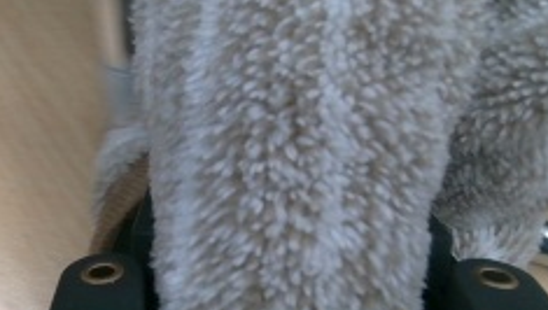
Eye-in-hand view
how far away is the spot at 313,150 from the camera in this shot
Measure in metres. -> 0.064 m
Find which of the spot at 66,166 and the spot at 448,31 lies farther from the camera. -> The spot at 66,166
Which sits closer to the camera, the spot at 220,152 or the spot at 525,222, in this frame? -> The spot at 220,152
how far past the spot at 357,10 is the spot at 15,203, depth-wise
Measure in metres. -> 0.042 m
